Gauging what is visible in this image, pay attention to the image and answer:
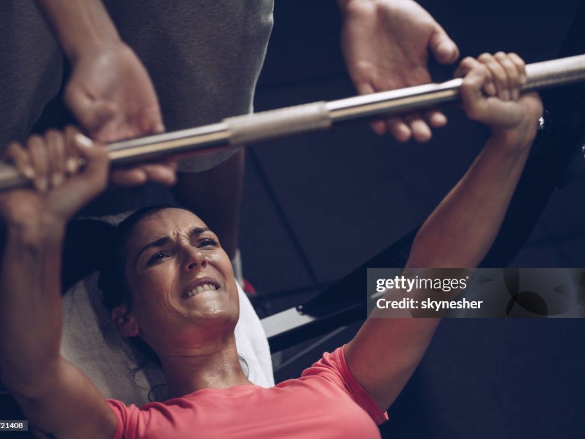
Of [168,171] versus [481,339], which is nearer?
[168,171]

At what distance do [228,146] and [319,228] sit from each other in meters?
1.47

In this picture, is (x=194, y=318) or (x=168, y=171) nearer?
(x=168, y=171)

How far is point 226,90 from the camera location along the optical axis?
1.51 metres

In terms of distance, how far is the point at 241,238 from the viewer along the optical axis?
2340 millimetres

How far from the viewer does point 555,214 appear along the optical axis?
2.44 metres

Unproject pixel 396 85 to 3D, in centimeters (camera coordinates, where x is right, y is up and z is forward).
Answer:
(16, 21, 116)

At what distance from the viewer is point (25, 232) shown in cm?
85

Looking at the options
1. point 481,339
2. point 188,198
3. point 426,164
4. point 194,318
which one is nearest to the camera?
point 194,318

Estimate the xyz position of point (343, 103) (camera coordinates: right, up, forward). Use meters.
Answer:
(0.06, 0.15, 0.94)

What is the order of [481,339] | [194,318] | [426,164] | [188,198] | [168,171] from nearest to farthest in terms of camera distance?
[168,171], [194,318], [188,198], [481,339], [426,164]

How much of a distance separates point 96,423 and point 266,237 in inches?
49.1

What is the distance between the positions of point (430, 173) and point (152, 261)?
1316 millimetres

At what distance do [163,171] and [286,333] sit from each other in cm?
85

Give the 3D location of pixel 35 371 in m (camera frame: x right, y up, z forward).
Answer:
(-0.34, -0.20, 0.97)

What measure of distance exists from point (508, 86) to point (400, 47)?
0.20m

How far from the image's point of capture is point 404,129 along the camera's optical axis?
40.8 inches

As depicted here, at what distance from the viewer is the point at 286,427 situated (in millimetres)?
1220

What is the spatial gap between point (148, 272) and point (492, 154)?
2.22ft

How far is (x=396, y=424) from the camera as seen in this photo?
1893 mm

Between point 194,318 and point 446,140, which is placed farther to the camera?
point 446,140

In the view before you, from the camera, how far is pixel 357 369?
51.1 inches

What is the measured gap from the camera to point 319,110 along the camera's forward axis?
917 millimetres
